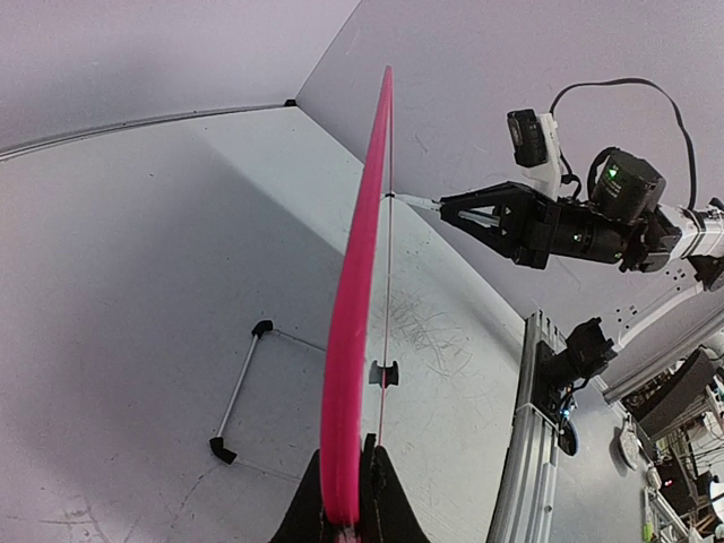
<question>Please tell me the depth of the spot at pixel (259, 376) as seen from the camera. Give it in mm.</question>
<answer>roughly 355 millimetres</answer>
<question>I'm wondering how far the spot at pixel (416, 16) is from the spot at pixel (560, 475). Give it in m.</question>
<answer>roughly 0.891 metres</answer>
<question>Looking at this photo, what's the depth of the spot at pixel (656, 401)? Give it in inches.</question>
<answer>roughly 37.2 inches</answer>
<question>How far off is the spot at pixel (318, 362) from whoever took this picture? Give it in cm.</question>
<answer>roughly 40.7 centimetres</answer>
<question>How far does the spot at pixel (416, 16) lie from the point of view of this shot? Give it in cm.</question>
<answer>roughly 66.9 centimetres</answer>
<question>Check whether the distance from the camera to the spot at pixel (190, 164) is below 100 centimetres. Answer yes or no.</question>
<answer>yes</answer>
